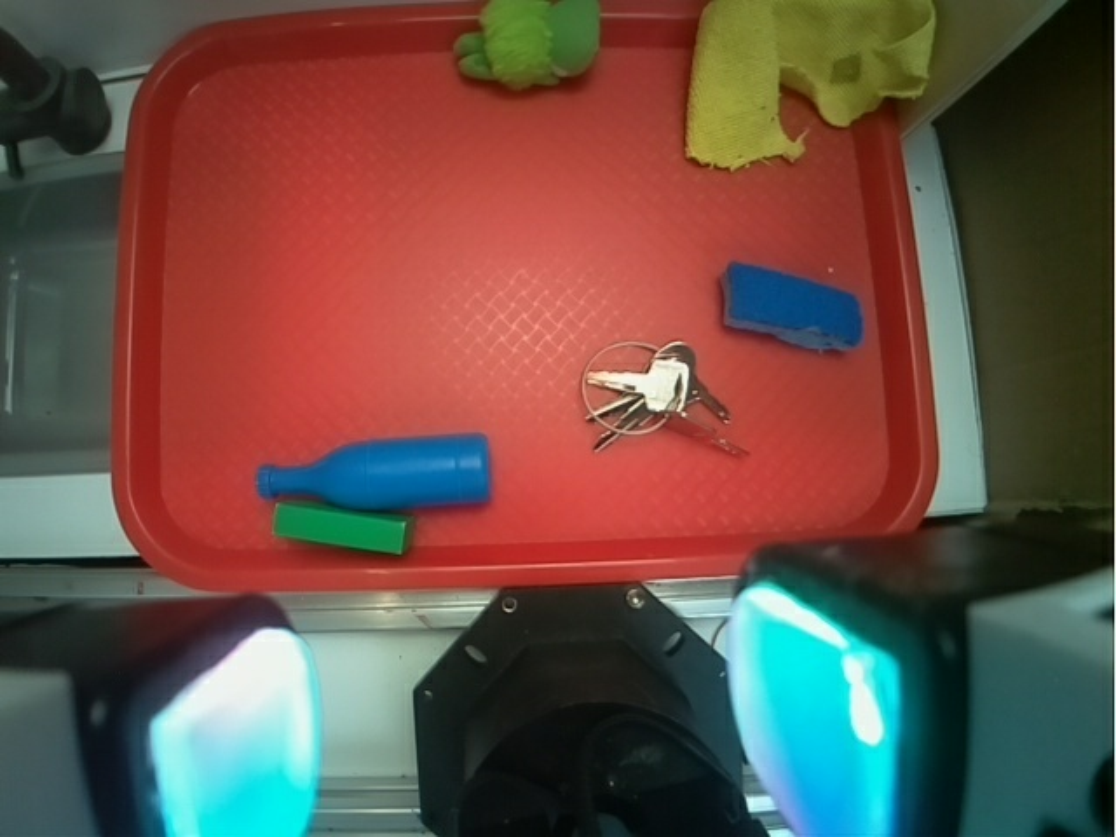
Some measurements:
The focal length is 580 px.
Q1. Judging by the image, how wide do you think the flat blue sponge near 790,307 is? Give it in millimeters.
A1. Roughly 32 millimeters

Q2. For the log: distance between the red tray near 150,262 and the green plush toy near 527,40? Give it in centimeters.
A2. Roughly 21.7 centimeters

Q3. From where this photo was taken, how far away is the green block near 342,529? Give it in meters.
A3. Roughly 0.256 meters

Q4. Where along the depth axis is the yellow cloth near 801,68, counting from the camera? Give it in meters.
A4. Roughly 0.285 meters

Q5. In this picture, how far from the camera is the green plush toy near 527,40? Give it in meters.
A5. Roughly 0.267 meters

